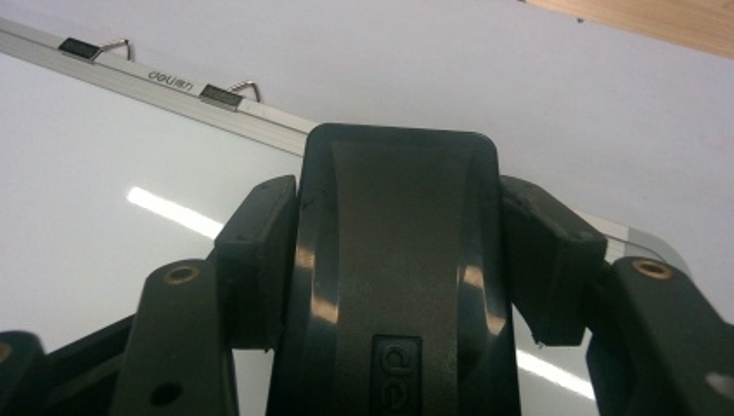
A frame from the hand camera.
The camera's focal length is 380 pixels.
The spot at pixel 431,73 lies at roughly 0.193 m from the camera.
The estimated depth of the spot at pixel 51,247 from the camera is 0.139 m.
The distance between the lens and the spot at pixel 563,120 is 0.184 m.
